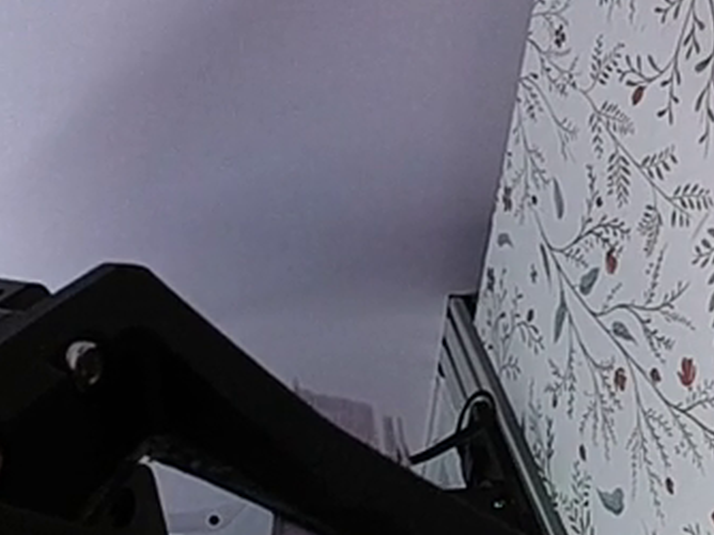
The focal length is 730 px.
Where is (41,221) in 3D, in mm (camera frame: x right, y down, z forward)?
(-251, -41, 547)

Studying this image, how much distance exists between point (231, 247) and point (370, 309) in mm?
131

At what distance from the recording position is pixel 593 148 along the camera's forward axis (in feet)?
1.165

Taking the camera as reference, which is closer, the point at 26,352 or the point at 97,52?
the point at 26,352

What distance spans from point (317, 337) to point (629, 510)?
367 millimetres

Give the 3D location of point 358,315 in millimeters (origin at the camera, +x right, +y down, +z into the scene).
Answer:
(1, 41, 623)

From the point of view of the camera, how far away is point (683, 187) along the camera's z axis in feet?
0.888

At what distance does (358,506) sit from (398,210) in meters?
0.499

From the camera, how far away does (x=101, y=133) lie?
51.5 centimetres

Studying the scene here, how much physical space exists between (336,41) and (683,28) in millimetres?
277

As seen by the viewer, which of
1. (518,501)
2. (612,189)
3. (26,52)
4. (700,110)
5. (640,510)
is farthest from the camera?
(26,52)

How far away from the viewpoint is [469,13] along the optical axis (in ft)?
1.604

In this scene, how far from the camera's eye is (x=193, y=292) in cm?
59.5

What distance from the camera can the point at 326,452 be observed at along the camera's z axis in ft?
0.283

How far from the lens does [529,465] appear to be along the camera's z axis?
0.430 m

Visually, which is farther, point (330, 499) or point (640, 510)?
point (640, 510)

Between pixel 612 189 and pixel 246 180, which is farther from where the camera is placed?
pixel 246 180

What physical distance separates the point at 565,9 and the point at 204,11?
242 mm

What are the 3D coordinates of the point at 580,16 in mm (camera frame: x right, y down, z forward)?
(117, -139, 368)

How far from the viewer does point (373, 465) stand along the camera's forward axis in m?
0.085

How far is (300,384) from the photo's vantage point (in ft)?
2.154

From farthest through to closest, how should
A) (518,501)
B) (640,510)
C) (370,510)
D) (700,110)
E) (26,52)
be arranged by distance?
(26,52) → (518,501) → (640,510) → (700,110) → (370,510)

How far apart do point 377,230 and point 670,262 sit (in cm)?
32.0
